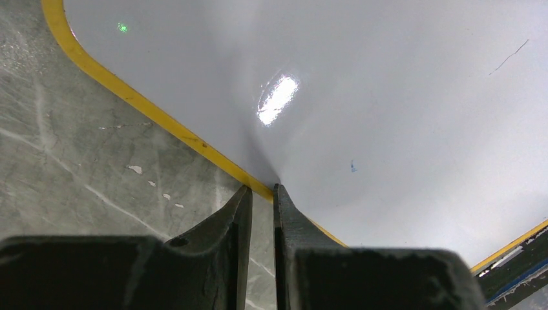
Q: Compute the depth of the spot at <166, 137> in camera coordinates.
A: 12.4 cm
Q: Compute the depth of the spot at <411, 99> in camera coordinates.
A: 14.2 cm
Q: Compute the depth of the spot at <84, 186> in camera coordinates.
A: 12.8 cm
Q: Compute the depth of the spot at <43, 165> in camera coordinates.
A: 11.8 cm
